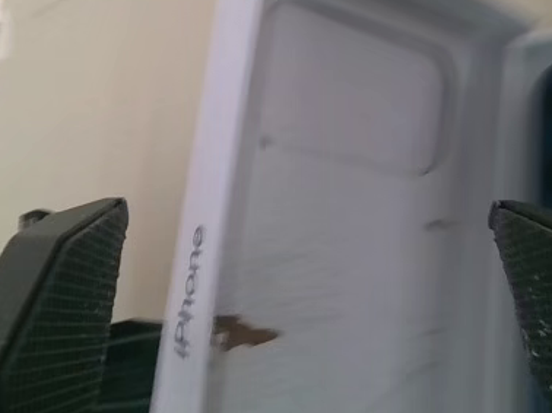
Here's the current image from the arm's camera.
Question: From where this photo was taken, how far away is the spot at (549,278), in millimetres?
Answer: ~86 mm

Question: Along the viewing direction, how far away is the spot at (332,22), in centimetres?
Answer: ~12.8 cm

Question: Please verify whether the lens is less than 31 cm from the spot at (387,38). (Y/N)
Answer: Y

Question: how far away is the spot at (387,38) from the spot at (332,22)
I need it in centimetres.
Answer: ~1.7 cm

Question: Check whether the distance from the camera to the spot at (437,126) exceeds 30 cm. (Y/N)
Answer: N

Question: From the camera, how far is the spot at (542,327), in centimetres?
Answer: ~8.9 cm

